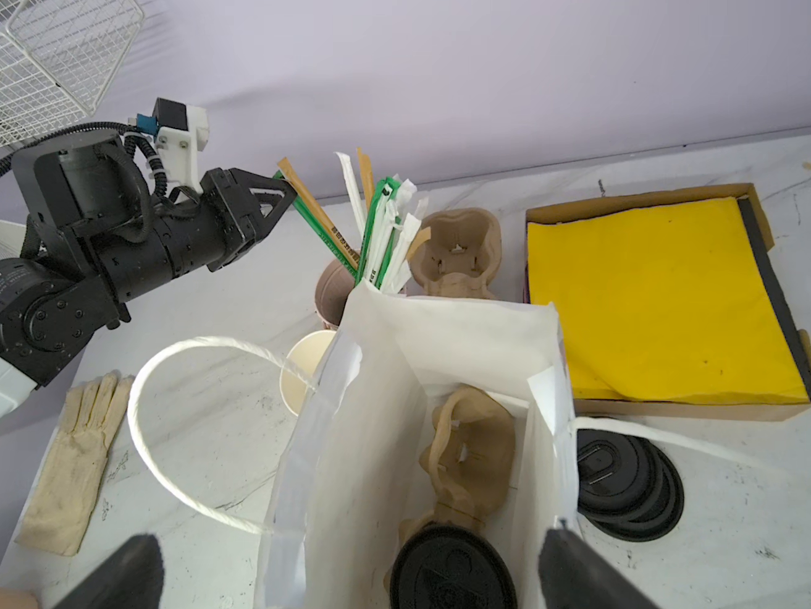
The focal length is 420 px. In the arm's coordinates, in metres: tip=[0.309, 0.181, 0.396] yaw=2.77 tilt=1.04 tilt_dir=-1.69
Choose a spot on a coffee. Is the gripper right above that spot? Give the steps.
Coffee: at (453, 598)
Going straight down, the gripper lands at: (476, 563)
Offset right in the image ≈ -0.018 m
Offset up in the image ≈ -0.020 m
Image right, in the arm's axes = (cos(yaw), sin(yaw)) = (cos(2.77), sin(2.77)) = (-0.932, 0.363)
Image up, in the arm's axes = (-sin(yaw), cos(yaw)) = (-0.363, -0.932)
Move = offset right × image right + offset up × image up = -0.018 × (-0.932, 0.363) + (-0.020) × (-0.363, -0.932) = (0.024, 0.012) m
Target = tip + move = (0.309, 0.181) + (0.024, 0.012) = (0.333, 0.193) m
Distance to move = √(0.024² + 0.012²) = 0.027 m
Lined up (within 0.02 m)? 0.027 ≥ 0.02, so no
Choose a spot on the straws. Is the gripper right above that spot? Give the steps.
Straws: at (379, 225)
Going straight down, the gripper lands at: (476, 563)
Offset right in the image ≈ -0.040 m
Offset up in the image ≈ 0.251 m
Image right, in the arm's axes = (cos(yaw), sin(yaw)) = (cos(2.77), sin(2.77)) = (-0.932, 0.363)
Image up, in the arm's axes = (-sin(yaw), cos(yaw)) = (-0.363, -0.932)
Move = offset right × image right + offset up × image up = -0.040 × (-0.932, 0.363) + 0.251 × (-0.363, -0.932) = (-0.054, -0.248) m
Target = tip + move = (0.309, 0.181) + (-0.054, -0.248) = (0.255, -0.067) m
Distance to move = √((-0.054)² + (-0.248)²) = 0.254 m
Lined up (within 0.02 m)? 0.254 ≥ 0.02, so no
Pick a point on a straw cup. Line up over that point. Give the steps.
Straw cup: at (335, 290)
Going straight down, the gripper lands at: (476, 563)
Offset right in the image ≈ -0.125 m
Offset up in the image ≈ 0.262 m
Image right, in the arm's axes = (cos(yaw), sin(yaw)) = (cos(2.77), sin(2.77)) = (-0.932, 0.363)
Image up, in the arm's axes = (-sin(yaw), cos(yaw)) = (-0.363, -0.932)
Move = offset right × image right + offset up × image up = -0.125 × (-0.932, 0.363) + 0.262 × (-0.363, -0.932) = (0.021, -0.290) m
Target = tip + move = (0.309, 0.181) + (0.021, -0.290) = (0.330, -0.109) m
Distance to move = √(0.021² + (-0.290)²) = 0.291 m
Lined up to begin with (within 0.02 m)? 0.291 ≥ 0.02, so no
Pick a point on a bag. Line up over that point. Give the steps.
Bag: at (401, 341)
Going straight down, the gripper lands at: (476, 563)
Offset right in the image ≈ -0.030 m
Offset up in the image ≈ 0.147 m
Image right, in the arm's axes = (cos(yaw), sin(yaw)) = (cos(2.77), sin(2.77)) = (-0.932, 0.363)
Image up, in the arm's axes = (-sin(yaw), cos(yaw)) = (-0.363, -0.932)
Move = offset right × image right + offset up × image up = -0.030 × (-0.932, 0.363) + 0.147 × (-0.363, -0.932) = (-0.025, -0.148) m
Target = tip + move = (0.309, 0.181) + (-0.025, -0.148) = (0.284, 0.033) m
Distance to move = √((-0.025)² + (-0.148)²) = 0.150 m
Lined up to begin with (within 0.02 m)? 0.150 ≥ 0.02, so no
